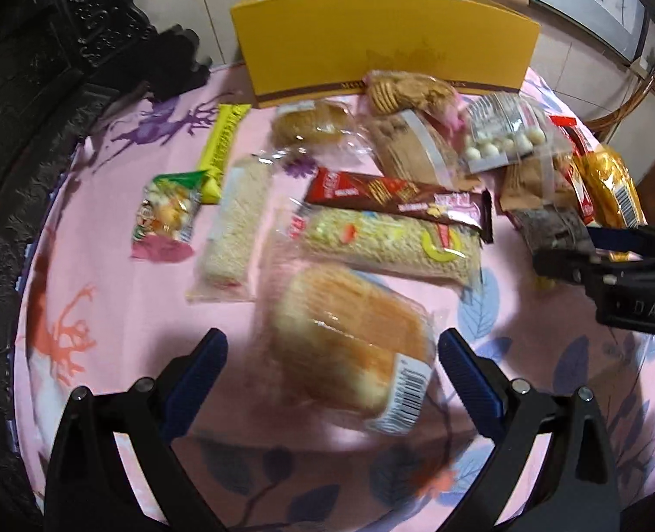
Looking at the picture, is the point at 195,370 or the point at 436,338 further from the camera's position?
the point at 436,338

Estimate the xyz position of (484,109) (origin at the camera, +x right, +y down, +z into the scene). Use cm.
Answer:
(12.8, -12.6, 16.1)

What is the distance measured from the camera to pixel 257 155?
19.4cm

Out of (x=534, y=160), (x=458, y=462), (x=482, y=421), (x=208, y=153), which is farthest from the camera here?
(x=208, y=153)

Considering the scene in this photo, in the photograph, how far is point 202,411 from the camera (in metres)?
0.123

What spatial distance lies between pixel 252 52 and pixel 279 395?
0.271 metres

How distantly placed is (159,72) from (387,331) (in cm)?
44.5

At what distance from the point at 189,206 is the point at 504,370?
22.5cm

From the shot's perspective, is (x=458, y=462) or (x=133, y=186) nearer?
(x=458, y=462)

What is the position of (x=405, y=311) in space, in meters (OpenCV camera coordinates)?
(0.034, 0.020, 0.111)

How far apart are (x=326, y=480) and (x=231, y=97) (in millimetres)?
378

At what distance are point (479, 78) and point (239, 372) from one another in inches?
14.04

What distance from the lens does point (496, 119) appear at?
0.481 ft

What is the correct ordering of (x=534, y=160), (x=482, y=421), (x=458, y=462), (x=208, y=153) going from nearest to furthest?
(x=482, y=421) < (x=458, y=462) < (x=534, y=160) < (x=208, y=153)

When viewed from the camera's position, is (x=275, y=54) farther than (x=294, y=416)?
Yes

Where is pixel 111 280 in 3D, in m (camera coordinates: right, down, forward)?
(-0.180, 0.015, 0.168)

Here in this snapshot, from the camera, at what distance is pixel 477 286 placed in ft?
0.443

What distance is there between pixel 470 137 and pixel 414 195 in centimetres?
7.5

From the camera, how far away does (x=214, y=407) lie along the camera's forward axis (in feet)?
0.408

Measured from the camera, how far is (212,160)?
18.3 cm

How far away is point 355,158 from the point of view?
0.190 m

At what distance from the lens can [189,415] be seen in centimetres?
7.1

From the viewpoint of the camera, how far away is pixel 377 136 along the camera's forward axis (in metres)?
0.183
